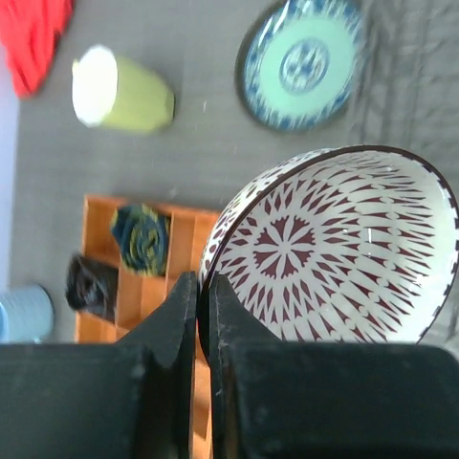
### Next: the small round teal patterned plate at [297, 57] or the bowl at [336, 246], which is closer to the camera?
the bowl

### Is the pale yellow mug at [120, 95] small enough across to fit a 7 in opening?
yes

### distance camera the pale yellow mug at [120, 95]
about 41.7 cm

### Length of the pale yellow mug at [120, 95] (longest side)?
about 12.2 cm

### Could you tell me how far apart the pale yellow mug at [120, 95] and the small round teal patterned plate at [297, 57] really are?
about 19.9 cm

